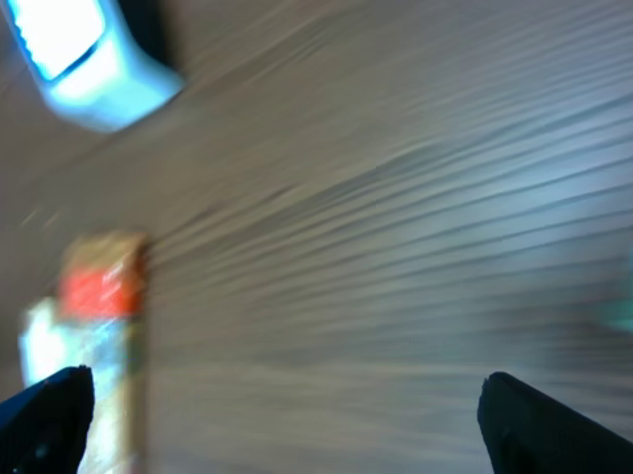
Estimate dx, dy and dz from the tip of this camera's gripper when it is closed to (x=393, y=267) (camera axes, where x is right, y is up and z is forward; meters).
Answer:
(0.052, 0.016, 0.162)

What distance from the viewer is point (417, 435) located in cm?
25.0

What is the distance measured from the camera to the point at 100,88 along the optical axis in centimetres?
32.2

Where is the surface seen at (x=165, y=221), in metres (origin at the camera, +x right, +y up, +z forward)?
(-0.130, 0.013, 0.360)

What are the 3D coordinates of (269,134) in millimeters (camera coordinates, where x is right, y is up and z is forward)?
(-34, 73, 302)

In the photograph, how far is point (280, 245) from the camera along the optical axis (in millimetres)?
299

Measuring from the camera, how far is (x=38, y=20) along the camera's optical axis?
0.990 ft

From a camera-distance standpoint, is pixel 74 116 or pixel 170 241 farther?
pixel 74 116

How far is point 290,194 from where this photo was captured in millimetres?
293

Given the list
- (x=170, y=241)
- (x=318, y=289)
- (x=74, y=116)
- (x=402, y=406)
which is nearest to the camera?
(x=402, y=406)

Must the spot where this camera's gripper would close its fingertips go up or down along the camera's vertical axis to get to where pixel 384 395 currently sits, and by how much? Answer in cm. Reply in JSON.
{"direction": "down", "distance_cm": 6.1}

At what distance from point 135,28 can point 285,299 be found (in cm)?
22.8

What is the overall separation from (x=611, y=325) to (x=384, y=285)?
4.34 inches

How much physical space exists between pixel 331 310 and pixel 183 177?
168mm

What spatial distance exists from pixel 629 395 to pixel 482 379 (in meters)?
0.06

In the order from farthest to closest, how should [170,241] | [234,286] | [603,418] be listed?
[170,241] → [234,286] → [603,418]

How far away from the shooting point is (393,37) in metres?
0.26

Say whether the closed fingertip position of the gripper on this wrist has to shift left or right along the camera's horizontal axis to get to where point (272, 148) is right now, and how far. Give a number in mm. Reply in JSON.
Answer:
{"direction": "left", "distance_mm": 25}

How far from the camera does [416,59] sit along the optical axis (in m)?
0.25

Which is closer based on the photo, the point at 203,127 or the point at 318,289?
the point at 318,289

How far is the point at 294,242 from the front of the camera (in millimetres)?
293

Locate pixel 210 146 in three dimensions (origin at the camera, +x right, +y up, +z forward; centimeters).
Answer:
(-8.4, 7.1, 33.2)

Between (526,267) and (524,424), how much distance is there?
0.16 meters

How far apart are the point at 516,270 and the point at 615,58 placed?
0.349 feet

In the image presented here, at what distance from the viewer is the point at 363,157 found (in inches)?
10.47

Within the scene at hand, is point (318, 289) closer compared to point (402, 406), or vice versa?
point (402, 406)

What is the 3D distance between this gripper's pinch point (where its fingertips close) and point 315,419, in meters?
0.21
